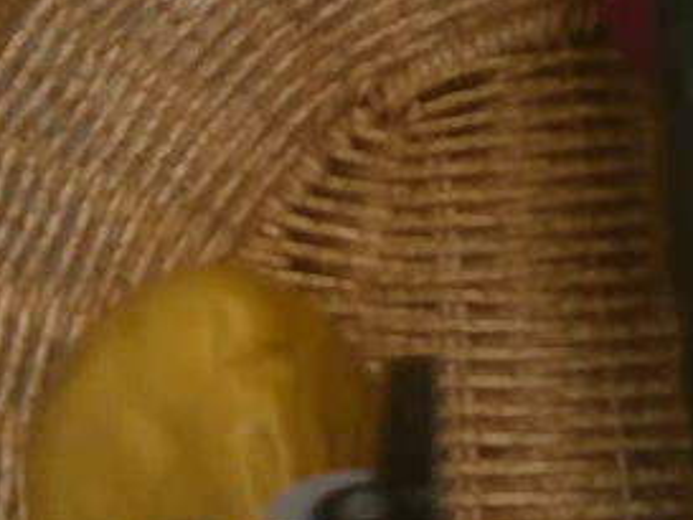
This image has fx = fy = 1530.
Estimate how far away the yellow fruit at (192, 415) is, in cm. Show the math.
True size ≈ 5.7 cm
Endpoints: (25, 509), (340, 334)
Size in pixels = sqrt((340 - 25)^2 + (509 - 334)^2) = 360 px
Depth = focal length * true size / size in pixels = 1530 * 5.7 / 360 = 24.2 cm
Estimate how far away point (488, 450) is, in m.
0.267
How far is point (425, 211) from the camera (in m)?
0.283
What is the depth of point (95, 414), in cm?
23.6
